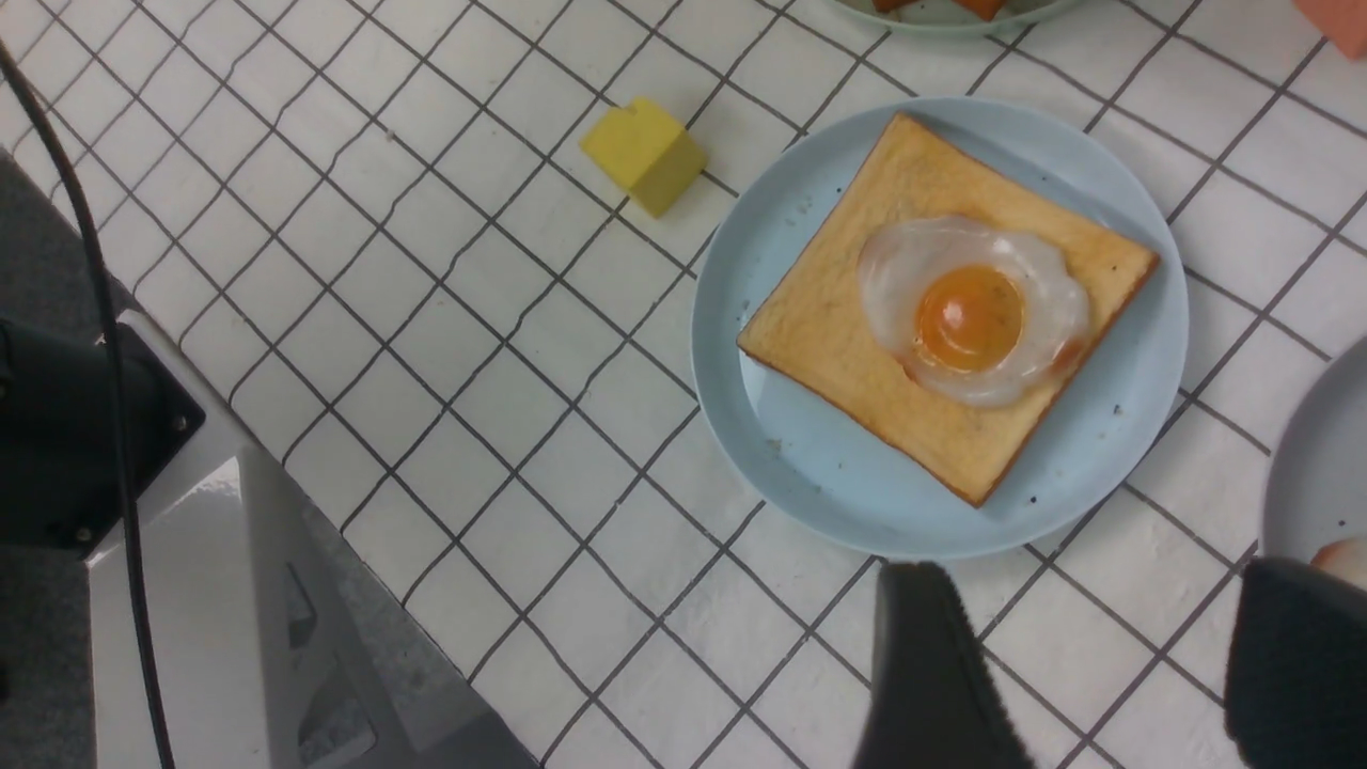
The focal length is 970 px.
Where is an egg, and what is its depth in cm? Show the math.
Location: (975, 302)
Edges: (860, 283), (1084, 341)
Size in pixels = √((1084 − 860)² + (341 − 283)²) = 231 px
True size ≈ 8.6 cm
Depth = focal length × true size / size in pixels = 970 × 8.6 / 231 = 36.1 cm
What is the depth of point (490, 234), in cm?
46.7
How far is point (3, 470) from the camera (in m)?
0.423
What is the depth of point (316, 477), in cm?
46.4
